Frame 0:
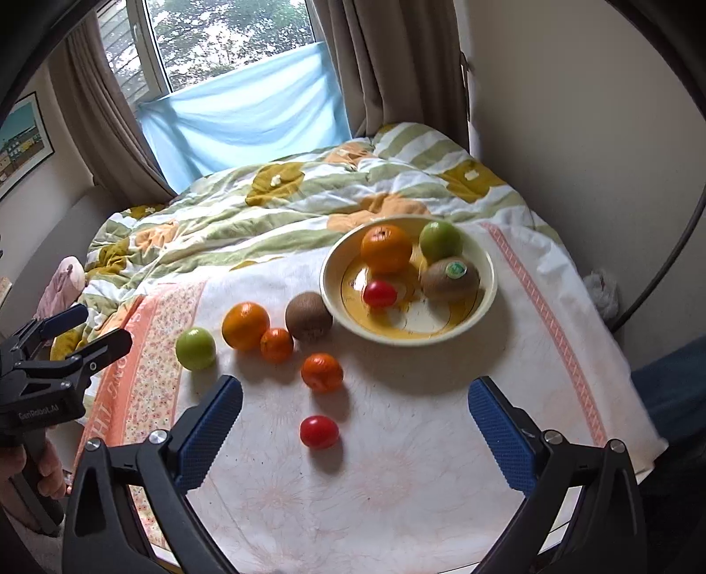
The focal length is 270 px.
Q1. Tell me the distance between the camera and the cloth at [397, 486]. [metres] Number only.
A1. 0.186

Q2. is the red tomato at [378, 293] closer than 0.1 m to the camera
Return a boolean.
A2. false

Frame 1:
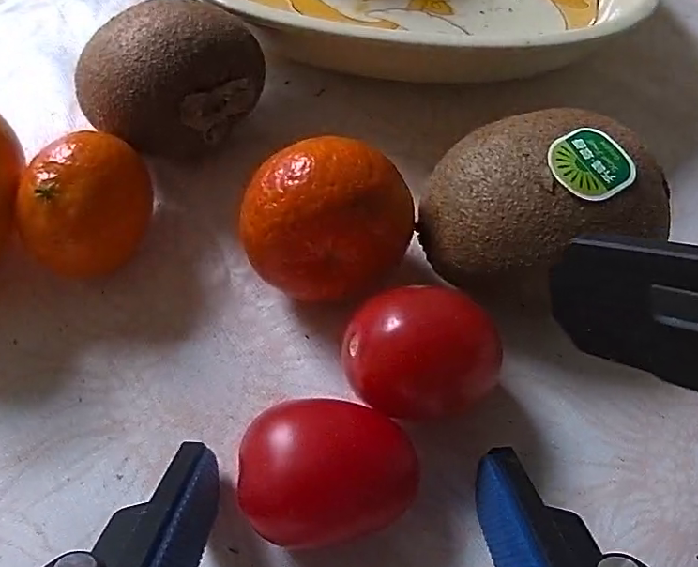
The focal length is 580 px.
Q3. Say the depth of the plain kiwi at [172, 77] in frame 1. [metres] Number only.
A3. 0.136

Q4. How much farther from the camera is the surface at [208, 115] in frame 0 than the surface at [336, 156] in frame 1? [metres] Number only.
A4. 0.937

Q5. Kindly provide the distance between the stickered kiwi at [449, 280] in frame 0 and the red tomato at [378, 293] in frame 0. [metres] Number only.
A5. 0.075

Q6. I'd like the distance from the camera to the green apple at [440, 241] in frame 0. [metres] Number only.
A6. 0.290

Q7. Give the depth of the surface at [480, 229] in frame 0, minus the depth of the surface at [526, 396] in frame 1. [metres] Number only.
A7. 0.227

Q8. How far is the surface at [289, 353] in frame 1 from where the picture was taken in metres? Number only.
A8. 0.136

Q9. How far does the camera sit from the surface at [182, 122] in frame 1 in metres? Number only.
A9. 0.140

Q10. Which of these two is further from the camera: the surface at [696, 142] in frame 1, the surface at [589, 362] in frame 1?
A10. surface at [696, 142] in frame 1

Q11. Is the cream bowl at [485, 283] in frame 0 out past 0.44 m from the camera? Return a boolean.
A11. false

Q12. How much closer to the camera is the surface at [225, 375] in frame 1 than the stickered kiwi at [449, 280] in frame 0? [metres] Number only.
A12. 0.129

